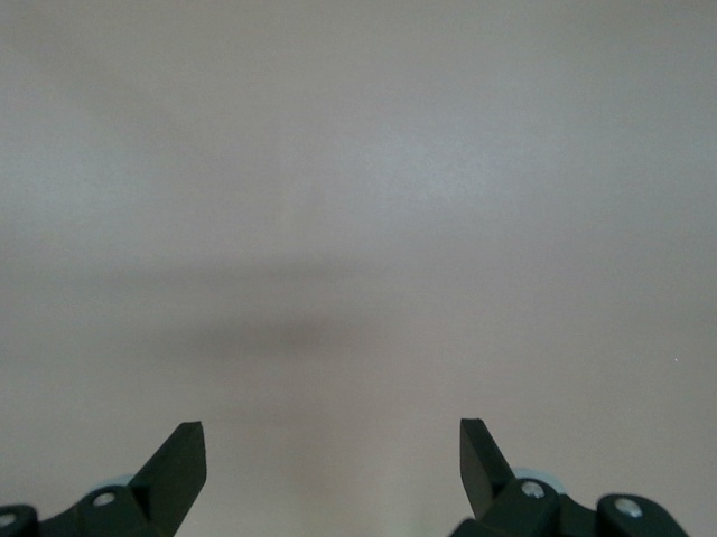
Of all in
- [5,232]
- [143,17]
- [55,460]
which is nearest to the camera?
[143,17]

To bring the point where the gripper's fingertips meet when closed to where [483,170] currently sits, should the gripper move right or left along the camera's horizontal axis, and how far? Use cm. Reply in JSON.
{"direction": "right", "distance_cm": 17.8}

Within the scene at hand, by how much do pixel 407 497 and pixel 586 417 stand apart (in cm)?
29.8

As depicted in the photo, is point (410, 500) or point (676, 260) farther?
point (410, 500)

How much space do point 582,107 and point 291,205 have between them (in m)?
0.415

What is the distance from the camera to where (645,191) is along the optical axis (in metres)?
0.593

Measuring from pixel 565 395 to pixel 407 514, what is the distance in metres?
0.305

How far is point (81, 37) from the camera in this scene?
577mm

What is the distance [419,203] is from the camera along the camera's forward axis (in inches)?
23.70

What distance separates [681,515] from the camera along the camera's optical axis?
26.24 inches

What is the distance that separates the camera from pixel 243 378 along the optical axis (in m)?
0.646

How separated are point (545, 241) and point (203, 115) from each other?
50.3 centimetres

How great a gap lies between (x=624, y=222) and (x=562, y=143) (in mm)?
141

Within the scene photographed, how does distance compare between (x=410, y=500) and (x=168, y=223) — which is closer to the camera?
(x=168, y=223)

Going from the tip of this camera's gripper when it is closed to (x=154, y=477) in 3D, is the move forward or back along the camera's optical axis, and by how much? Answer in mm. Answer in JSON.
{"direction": "back", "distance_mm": 49}

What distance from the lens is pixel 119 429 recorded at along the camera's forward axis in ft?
2.171

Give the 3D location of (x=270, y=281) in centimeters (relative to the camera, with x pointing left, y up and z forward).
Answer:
(13.0, -1.6, 62.3)

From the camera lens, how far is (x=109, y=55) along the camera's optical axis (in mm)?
579

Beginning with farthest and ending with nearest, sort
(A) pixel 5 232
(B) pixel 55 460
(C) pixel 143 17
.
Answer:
(B) pixel 55 460, (A) pixel 5 232, (C) pixel 143 17

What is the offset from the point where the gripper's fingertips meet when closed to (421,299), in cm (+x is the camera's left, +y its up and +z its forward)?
(-9.7, 1.8, 45.9)

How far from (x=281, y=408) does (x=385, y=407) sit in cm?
15.7

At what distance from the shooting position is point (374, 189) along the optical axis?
0.600m

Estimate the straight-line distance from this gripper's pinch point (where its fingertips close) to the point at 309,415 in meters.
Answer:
0.519

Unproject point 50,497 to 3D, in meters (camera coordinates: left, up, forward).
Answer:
(0.492, -0.361, 0.682)

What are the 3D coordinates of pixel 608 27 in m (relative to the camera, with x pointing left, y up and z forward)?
(-0.324, 0.318, 0.562)

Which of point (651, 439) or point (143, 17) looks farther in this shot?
point (651, 439)

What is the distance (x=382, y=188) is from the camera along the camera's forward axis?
1.968 ft
